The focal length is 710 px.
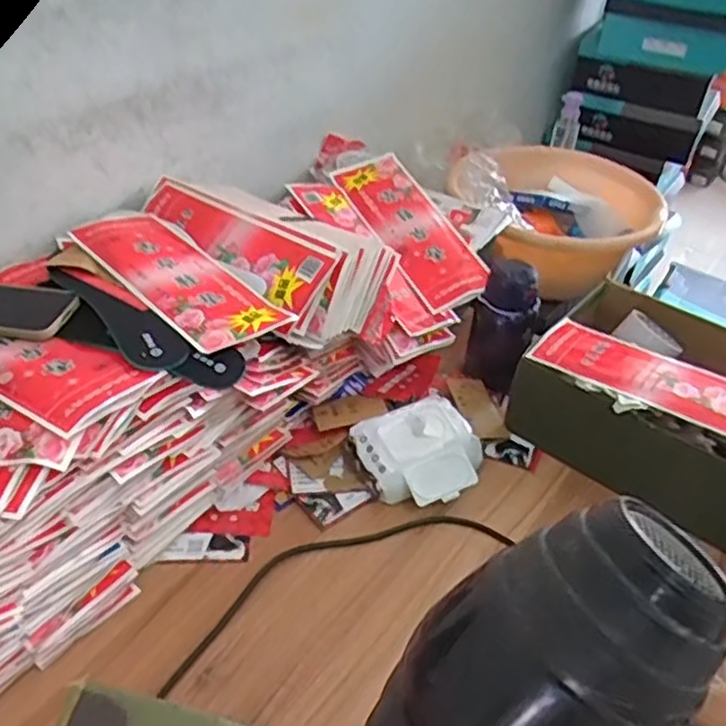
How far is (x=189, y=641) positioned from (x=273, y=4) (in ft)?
2.800

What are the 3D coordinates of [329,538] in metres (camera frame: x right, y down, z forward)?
(-0.040, 0.207, 0.843)

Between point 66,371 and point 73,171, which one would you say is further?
point 73,171

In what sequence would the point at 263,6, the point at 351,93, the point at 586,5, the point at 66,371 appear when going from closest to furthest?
the point at 66,371 → the point at 263,6 → the point at 351,93 → the point at 586,5

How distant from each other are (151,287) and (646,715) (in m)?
0.686

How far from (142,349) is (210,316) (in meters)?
0.082

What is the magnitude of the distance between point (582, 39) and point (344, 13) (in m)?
0.876

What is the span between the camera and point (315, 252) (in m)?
0.860

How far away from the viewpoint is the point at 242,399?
31.24 inches

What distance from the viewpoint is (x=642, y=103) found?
193.4 cm

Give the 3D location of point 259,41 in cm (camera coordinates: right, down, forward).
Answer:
(-14.8, -45.9, 102.1)

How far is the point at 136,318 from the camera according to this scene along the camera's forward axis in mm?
748

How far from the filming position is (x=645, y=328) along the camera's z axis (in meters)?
0.962

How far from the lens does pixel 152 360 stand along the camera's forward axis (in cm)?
70.5

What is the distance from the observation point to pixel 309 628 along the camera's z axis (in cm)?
75.2

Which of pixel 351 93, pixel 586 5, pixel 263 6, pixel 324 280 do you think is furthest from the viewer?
pixel 586 5

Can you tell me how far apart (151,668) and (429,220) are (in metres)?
0.712

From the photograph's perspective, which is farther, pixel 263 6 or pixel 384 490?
pixel 263 6

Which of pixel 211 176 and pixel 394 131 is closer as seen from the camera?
pixel 211 176

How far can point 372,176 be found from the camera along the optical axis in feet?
3.676

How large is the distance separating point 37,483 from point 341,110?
1136mm

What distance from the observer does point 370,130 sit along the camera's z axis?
1.569 meters

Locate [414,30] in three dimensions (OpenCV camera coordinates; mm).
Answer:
(105, -676, 1456)
